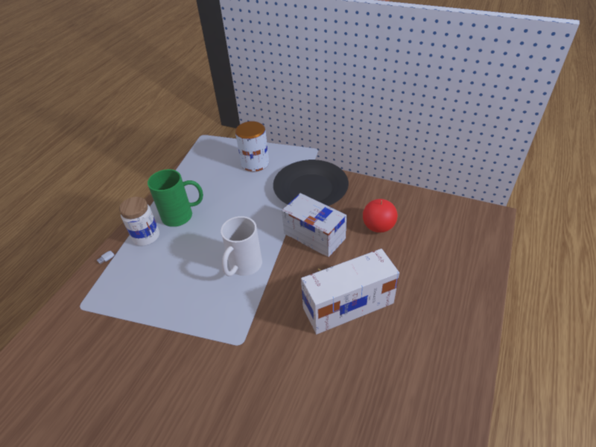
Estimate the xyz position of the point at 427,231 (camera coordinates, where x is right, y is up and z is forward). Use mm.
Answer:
(284, -17, 971)

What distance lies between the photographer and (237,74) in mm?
1339

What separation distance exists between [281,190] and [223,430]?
21.84 inches

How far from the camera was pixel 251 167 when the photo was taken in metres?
1.13

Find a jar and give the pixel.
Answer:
[139,220]

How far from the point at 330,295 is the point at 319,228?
18.0 centimetres

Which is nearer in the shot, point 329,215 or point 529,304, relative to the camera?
point 329,215

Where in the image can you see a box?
[314,224]

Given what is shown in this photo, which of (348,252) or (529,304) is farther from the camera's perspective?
(529,304)

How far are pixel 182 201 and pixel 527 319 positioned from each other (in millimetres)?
1272

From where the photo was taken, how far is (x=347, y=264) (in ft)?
2.61

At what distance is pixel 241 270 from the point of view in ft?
2.94

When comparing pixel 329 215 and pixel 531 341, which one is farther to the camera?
pixel 531 341

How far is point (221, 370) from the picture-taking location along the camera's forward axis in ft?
2.52

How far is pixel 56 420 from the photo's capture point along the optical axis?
0.72 metres

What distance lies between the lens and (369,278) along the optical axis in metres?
0.77

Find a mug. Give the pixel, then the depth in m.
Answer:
(173, 197), 0.960 m

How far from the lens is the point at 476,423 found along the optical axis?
687 millimetres

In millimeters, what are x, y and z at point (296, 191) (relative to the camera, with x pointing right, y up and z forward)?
(-5, 79, 1077)

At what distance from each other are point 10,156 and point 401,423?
8.251 feet
